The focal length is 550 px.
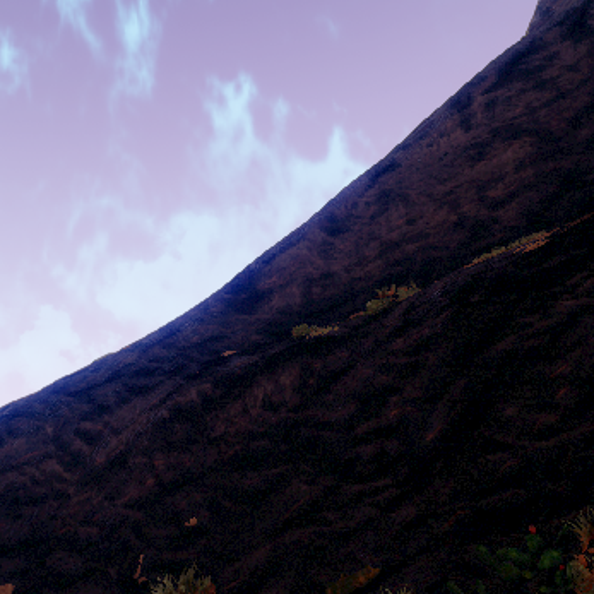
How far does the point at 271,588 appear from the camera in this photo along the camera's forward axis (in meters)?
6.33

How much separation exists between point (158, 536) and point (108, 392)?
5.19m

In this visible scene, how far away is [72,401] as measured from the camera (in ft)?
43.0

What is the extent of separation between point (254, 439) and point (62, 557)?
339 cm

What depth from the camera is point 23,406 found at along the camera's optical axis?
45.1 feet

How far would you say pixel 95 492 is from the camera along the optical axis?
1004 centimetres

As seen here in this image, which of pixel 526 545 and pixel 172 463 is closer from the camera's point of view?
pixel 526 545

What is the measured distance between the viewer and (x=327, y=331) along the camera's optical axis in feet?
35.2

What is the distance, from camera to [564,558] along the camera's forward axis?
4.48 m

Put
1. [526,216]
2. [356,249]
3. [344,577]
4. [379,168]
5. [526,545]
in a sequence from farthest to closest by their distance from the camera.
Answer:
[379,168], [356,249], [526,216], [344,577], [526,545]

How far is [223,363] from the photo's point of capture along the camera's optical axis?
11441mm

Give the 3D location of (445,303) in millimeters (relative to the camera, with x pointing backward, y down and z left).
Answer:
(-8765, 60, -2352)

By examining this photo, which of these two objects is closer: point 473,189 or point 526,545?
point 526,545

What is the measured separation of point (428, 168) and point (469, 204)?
6.76ft

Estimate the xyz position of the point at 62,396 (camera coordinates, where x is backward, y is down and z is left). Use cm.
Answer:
(-1354, 234, 570)

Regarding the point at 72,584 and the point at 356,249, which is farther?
the point at 356,249

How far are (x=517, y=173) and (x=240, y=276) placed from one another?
24.7 ft

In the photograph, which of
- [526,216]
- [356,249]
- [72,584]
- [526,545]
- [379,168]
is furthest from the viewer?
[379,168]

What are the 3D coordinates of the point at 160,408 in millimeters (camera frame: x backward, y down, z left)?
(-11043, 2127, 2702)

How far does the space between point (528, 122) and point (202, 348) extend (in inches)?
366

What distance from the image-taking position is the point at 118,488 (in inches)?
386

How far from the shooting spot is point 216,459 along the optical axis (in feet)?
30.6

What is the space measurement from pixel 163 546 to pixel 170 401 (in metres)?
3.21
